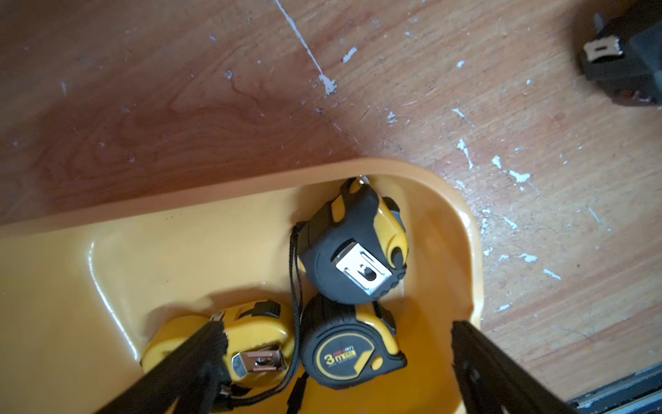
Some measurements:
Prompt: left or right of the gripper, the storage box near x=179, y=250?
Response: left

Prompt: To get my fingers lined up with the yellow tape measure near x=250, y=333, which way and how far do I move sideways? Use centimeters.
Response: For the yellow tape measure near x=250, y=333: 5.5 cm left.

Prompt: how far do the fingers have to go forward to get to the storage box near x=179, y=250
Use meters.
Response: 0.068 m forward.

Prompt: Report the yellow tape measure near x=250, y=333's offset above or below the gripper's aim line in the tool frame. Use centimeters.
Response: For the arm to point straight at the yellow tape measure near x=250, y=333, its up/down shift in gripper coordinates is 5.5 cm down.

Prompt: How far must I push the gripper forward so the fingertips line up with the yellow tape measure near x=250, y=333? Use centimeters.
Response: Roughly 3.8 cm.

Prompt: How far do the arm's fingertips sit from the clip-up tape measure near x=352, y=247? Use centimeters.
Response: My estimate: 4.2 cm.

